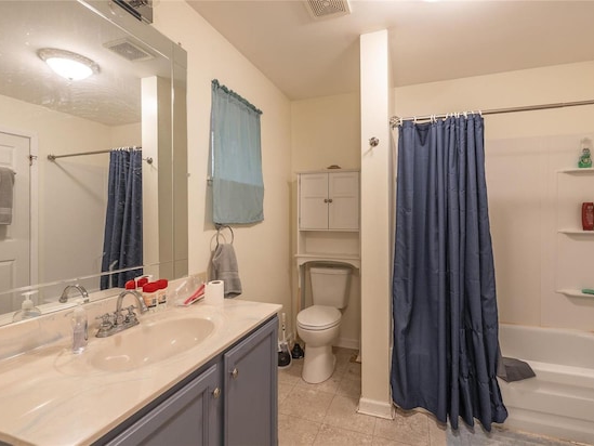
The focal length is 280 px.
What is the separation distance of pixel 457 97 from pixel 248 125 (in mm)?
1843

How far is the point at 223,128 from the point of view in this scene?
1871 mm

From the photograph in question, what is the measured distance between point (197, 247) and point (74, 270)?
1.99 ft

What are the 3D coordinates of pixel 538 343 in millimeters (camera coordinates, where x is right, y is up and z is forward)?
(1918, -956, 2064)

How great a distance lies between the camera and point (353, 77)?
2.42 m

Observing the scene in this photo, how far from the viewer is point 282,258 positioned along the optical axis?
2780mm

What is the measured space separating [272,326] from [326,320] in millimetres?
949

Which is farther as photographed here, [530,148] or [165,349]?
[530,148]

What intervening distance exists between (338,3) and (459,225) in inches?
59.5

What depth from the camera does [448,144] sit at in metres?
1.77

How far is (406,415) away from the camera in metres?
1.80

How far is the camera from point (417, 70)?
2.27 metres

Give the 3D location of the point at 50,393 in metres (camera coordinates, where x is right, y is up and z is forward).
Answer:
(-0.62, -0.43, 0.75)

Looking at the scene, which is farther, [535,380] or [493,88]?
[493,88]

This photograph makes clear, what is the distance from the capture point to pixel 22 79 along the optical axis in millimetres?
1025

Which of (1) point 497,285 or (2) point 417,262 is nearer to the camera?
(2) point 417,262

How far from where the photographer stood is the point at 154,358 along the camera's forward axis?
1.17 meters

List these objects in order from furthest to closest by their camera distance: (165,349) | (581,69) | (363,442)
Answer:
(581,69) > (363,442) > (165,349)

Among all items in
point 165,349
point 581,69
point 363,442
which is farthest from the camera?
point 581,69

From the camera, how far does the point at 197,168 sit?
1.70 meters

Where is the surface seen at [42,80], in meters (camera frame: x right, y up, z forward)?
(-0.91, 0.51, 1.07)

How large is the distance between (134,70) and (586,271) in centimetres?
329

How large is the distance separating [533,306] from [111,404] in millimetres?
2806
